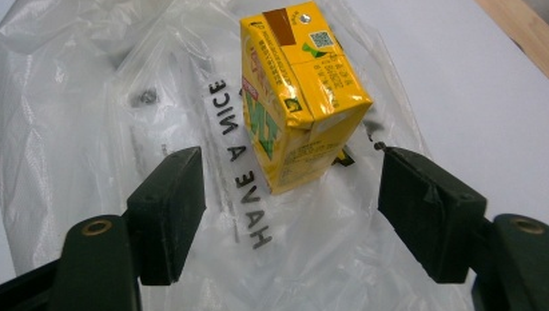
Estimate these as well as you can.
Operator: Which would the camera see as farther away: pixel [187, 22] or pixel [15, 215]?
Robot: Pixel [187, 22].
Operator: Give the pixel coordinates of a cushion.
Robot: This image doesn't seem to have a cushion in it.
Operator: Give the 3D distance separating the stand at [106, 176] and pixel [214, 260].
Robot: I don't see a stand.
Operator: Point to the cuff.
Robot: There isn't a cuff in this view.
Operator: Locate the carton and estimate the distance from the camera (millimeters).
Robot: [297, 98], 122 mm
